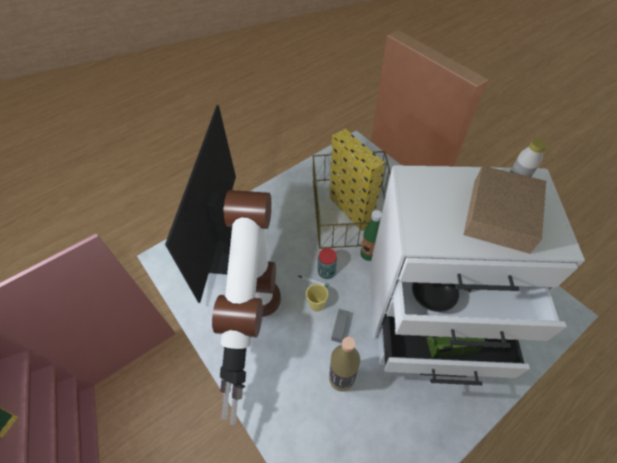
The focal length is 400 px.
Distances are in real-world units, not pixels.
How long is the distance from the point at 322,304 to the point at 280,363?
222 millimetres

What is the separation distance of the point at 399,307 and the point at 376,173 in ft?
1.618

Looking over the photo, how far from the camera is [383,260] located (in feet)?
3.549

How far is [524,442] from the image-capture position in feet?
5.664

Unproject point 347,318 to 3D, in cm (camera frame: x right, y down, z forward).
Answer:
(12.5, 27.8, 126.6)

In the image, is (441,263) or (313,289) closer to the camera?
(441,263)

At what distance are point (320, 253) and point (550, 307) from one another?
25.53 inches

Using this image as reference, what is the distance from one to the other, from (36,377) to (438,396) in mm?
1525

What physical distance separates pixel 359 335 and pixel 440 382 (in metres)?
0.296

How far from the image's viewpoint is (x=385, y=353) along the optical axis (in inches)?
42.37

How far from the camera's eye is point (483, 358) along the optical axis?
1.087 m

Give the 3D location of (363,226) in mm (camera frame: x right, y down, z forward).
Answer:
(201, -17, 1458)

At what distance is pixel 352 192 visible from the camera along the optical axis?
1.383 m

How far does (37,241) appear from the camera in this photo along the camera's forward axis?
2.387 m

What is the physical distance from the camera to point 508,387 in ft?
3.756

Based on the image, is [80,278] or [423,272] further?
[80,278]

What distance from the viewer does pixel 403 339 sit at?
1121mm

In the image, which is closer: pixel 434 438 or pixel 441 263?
pixel 441 263

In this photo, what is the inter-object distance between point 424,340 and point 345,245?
1.455ft

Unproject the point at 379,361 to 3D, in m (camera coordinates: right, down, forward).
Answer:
(0.211, 0.388, 1.179)

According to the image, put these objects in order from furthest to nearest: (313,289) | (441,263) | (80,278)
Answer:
1. (80,278)
2. (313,289)
3. (441,263)

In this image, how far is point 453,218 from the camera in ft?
2.900

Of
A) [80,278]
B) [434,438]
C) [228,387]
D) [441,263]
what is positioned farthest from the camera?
[80,278]
